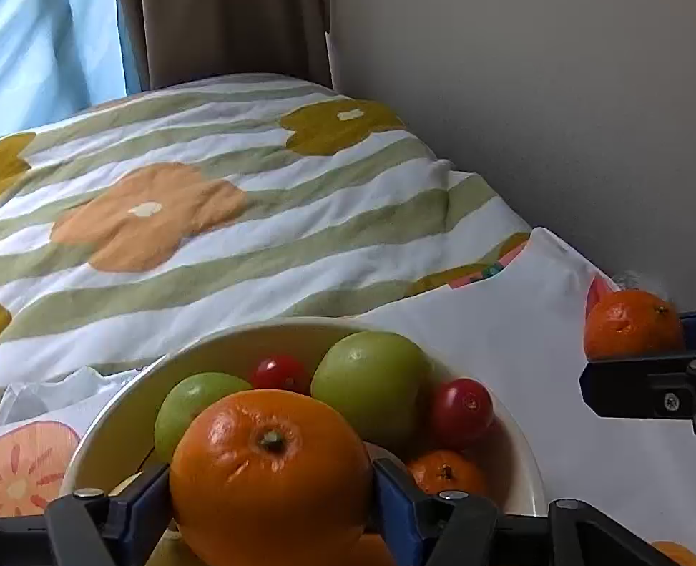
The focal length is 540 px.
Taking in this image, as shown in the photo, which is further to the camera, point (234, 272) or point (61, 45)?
point (61, 45)

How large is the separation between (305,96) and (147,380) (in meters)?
0.982

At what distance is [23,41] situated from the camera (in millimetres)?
1134

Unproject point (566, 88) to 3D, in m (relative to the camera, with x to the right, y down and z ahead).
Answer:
(0.363, -0.323, 0.784)

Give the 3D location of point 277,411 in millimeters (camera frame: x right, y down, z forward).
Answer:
(-17, 32, 131)

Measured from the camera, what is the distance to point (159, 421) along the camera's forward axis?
8.17 inches

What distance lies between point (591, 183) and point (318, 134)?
478 millimetres

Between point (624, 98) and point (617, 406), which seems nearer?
point (617, 406)

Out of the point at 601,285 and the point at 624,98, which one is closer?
the point at 601,285

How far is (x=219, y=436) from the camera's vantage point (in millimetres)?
124

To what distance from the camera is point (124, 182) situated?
0.824 m

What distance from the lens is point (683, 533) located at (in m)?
0.214

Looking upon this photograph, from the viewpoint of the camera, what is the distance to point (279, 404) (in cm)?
13.3

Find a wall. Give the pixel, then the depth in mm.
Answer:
[567, 71], 766 mm

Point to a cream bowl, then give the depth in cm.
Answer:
[109,428], 21.9 cm

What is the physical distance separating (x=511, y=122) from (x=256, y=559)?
949mm

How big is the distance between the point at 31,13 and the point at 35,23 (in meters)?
0.030

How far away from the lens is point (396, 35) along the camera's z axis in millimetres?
1107

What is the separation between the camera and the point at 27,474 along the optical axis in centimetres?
22.8
